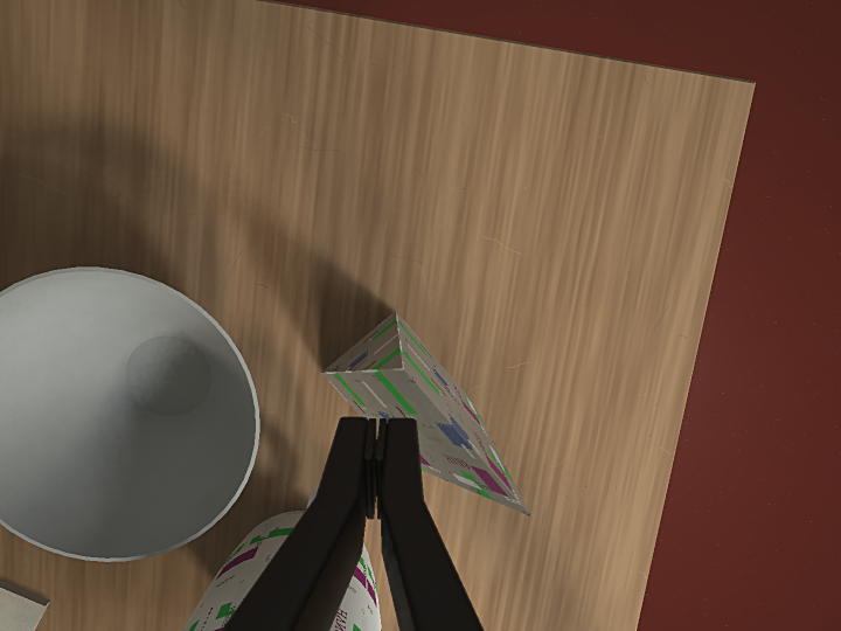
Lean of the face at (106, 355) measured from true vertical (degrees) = 36
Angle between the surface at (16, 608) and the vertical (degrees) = 90
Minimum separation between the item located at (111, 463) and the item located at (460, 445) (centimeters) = 4
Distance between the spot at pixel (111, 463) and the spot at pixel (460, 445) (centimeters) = 19
